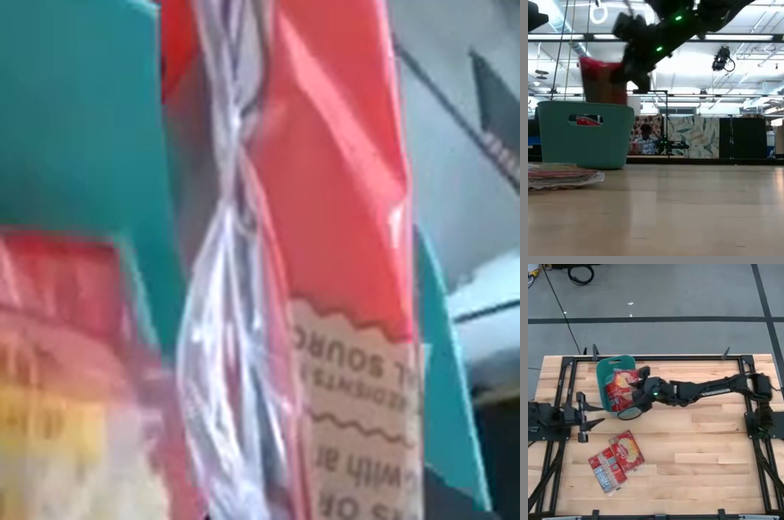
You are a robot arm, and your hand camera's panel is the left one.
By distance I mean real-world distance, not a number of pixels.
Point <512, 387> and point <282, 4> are 268 cm apart.
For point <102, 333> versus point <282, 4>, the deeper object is point <102, 333>.
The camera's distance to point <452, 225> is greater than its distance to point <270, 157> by 295 cm.
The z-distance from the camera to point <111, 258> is 29 cm.
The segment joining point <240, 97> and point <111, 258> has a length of 21 cm.
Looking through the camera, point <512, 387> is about 264 cm away.
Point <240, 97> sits 8 cm from the camera.
